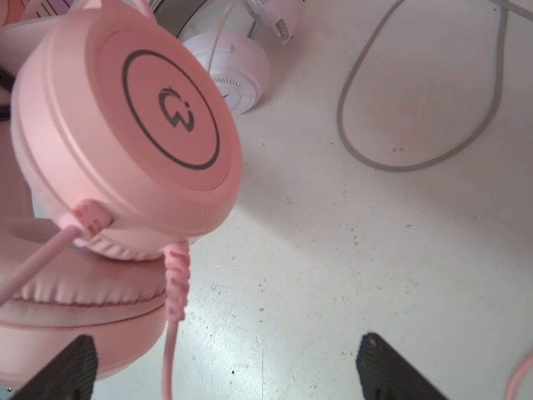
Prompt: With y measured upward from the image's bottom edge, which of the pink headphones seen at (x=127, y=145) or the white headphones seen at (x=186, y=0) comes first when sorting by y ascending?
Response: The pink headphones

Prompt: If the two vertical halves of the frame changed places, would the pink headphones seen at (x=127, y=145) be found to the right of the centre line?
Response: Yes

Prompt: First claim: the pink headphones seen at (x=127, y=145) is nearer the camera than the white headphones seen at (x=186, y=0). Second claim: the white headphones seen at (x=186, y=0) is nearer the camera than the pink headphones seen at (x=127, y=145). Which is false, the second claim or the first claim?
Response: The second claim

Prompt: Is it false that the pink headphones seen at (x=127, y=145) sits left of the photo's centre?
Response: No

